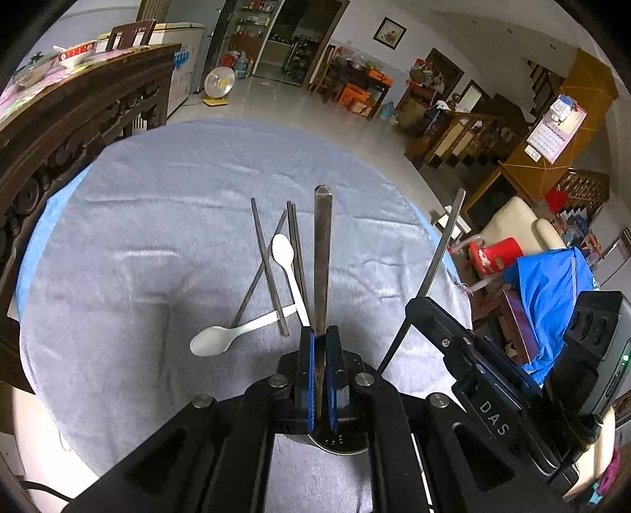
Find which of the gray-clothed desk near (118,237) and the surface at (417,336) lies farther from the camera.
surface at (417,336)
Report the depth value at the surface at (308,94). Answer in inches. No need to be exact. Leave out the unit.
128
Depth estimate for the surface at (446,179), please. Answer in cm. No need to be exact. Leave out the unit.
252
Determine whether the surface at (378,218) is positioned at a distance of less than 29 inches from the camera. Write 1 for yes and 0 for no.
1
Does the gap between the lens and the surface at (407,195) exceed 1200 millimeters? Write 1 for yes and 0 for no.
1
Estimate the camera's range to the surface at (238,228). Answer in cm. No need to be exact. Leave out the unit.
35
